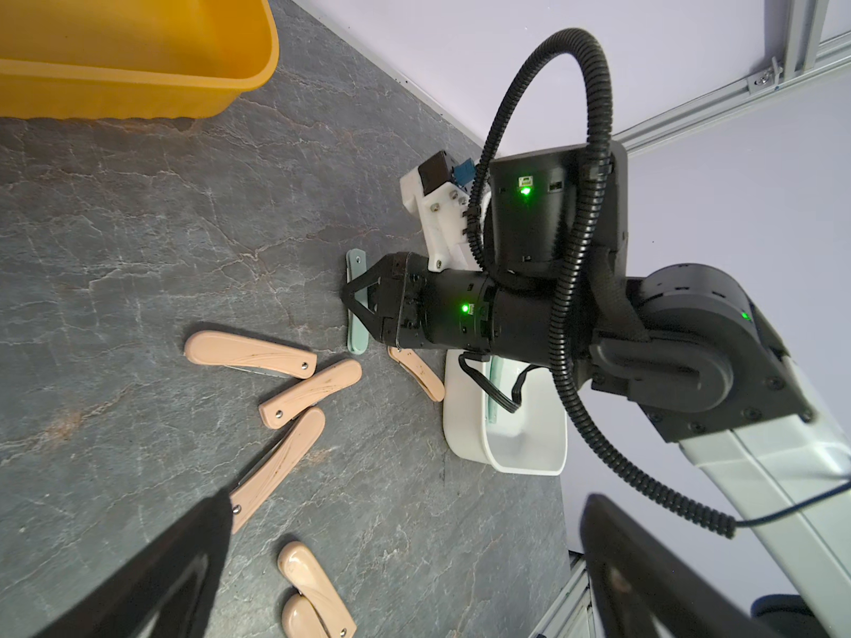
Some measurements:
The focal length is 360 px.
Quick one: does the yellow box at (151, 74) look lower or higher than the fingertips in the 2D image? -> higher
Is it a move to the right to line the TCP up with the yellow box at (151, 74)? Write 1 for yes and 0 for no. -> 0
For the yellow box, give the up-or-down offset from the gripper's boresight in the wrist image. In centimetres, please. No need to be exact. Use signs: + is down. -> -11
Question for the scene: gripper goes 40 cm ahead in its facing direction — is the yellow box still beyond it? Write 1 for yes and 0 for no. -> 0
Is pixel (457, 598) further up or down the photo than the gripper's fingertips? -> down
